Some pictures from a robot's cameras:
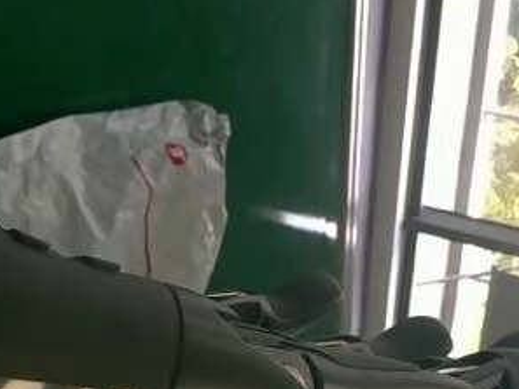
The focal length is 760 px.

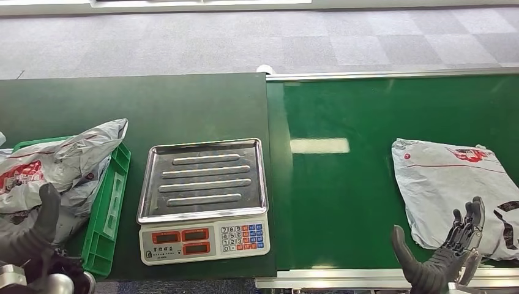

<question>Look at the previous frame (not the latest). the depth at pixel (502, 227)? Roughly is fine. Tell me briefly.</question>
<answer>The distance between the lens and pixel (502, 227) is 2.7m.</answer>
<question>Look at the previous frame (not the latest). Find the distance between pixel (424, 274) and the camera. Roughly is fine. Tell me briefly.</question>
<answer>Along the camera's viewing axis, pixel (424, 274) is 2.8m out.</answer>
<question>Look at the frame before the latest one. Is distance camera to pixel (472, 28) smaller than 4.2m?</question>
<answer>yep</answer>
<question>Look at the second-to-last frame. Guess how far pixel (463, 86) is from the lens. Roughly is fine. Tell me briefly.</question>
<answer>Measured from the camera, pixel (463, 86) is 2.6m away.</answer>
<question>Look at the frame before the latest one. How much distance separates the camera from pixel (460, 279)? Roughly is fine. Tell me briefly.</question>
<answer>The depth of pixel (460, 279) is 2.8m.</answer>
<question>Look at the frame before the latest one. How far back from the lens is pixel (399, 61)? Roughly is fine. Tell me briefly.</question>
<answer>The camera is separated from pixel (399, 61) by 2.5m.</answer>
